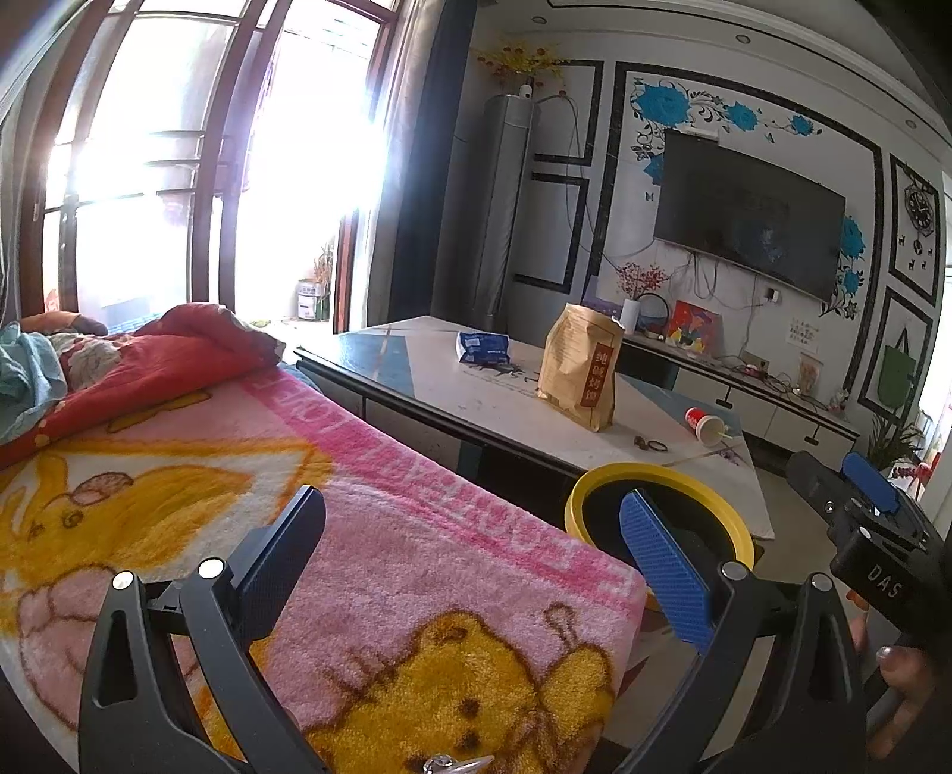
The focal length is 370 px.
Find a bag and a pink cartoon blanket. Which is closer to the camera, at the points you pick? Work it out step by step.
Bag: pixel (582, 371), depth: about 77.4 cm
Pink cartoon blanket: pixel (369, 506), depth: about 29.6 cm
Compare the depths: 29.6 < 77.4
Answer: pink cartoon blanket
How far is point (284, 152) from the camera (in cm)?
175.3
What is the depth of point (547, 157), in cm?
212.6
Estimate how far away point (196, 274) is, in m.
1.158
